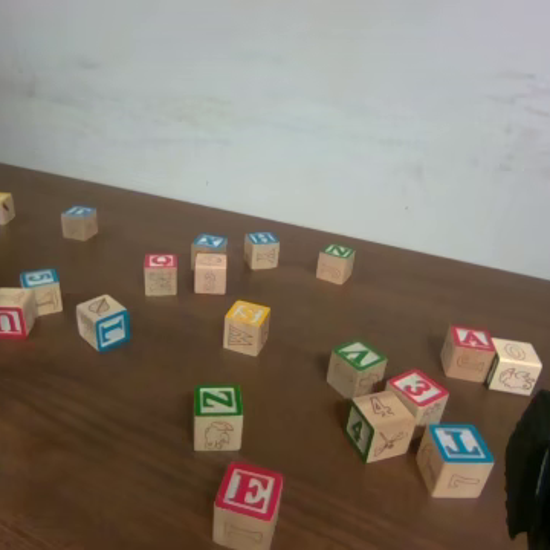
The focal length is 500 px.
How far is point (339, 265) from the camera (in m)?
0.517
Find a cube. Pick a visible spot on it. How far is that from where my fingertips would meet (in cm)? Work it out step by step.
Where the fingertips would meet: at (225, 455), depth ~ 9.5 cm
Cube: at (456, 463), depth ~ 28.3 cm
Ahead = object depth - fingertip depth = 28.3 - 9.5 = 18.8 cm
Right of the fingertips ~ 13.2 cm
Down from the fingertips ~ 7.5 cm
Distance = sqrt(ahead**2 + right**2 + down**2) = sqrt(18.8**2 + 13.2**2 + 7.5**2) = 24.2 cm
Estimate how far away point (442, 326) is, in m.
0.465
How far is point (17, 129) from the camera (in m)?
0.797
